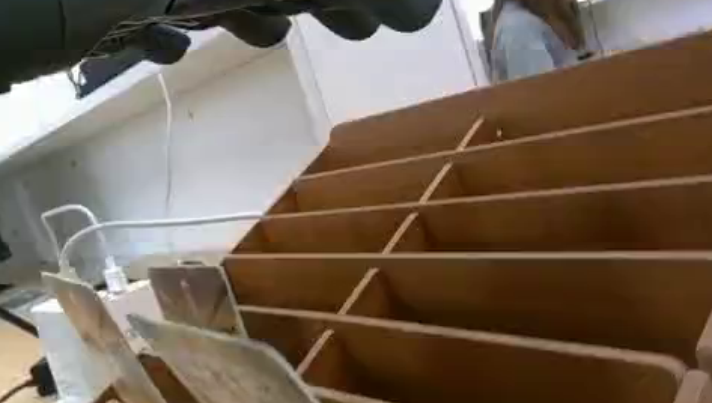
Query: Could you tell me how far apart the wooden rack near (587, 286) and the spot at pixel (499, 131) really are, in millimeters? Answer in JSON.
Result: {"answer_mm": 97}
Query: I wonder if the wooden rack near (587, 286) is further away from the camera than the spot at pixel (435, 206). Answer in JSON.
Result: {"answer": false}
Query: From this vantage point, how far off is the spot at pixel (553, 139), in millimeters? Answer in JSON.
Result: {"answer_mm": 198}
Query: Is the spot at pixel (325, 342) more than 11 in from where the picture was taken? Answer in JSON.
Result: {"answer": false}
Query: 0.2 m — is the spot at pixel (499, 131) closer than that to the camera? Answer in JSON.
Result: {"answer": false}
